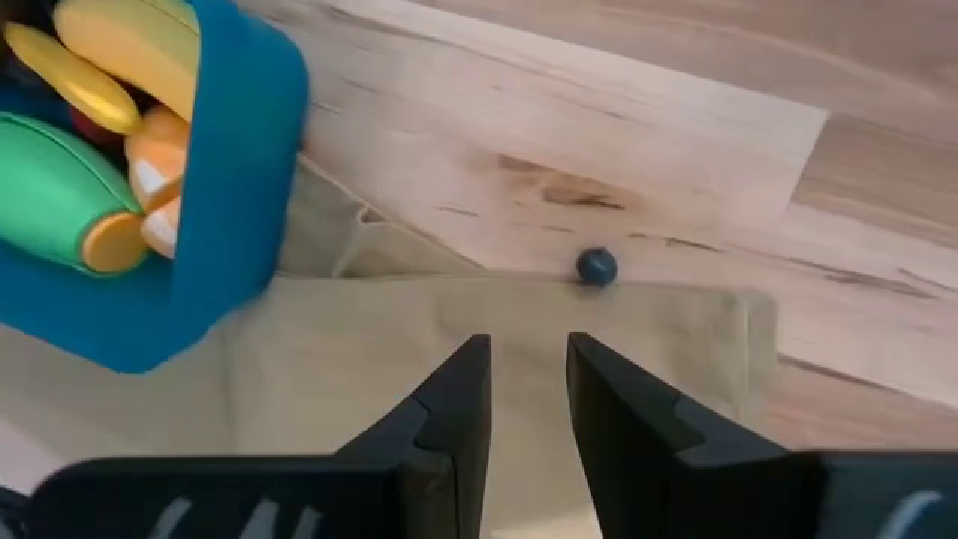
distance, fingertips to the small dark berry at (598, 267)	81mm.
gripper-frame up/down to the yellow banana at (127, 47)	70mm up.
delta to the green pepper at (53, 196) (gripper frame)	174mm left / 19mm up / 81mm forward.
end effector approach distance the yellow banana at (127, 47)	88mm.
